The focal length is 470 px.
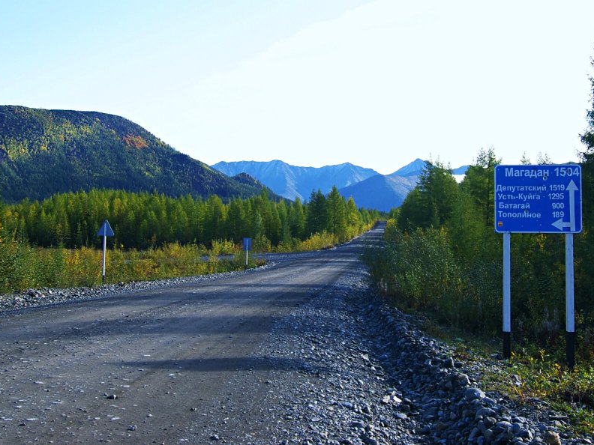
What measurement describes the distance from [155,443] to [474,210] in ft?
79.2

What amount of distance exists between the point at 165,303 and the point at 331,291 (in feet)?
21.0

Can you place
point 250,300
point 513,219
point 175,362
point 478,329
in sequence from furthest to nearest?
point 250,300, point 478,329, point 513,219, point 175,362

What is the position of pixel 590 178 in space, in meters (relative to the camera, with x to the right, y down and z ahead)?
(9.63, -1.44, 15.17)

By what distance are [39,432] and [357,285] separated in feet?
52.6

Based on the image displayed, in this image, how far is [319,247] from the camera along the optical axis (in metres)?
56.7

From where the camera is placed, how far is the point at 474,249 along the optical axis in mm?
20248

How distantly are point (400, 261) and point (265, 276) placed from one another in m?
9.13

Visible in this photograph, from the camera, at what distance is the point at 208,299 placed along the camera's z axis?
547 inches

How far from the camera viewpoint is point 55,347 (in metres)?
7.41

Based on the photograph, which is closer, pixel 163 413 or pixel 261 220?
pixel 163 413

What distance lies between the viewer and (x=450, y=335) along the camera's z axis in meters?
9.64

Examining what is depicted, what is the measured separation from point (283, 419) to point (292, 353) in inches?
113

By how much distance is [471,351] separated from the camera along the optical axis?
8074mm

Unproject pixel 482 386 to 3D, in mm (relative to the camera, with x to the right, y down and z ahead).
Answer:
(2395, 2124, 5985)

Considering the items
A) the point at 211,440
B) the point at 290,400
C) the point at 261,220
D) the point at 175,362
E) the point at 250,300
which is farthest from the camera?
the point at 261,220

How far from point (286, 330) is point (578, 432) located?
5911mm

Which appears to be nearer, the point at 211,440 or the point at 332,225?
the point at 211,440

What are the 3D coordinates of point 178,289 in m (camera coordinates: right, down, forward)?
(-4.16, 2.35, 16.39)

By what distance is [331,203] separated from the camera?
72.4 meters

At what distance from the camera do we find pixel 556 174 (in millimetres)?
7921

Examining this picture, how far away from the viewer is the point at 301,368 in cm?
700

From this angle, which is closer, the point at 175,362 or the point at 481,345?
the point at 175,362
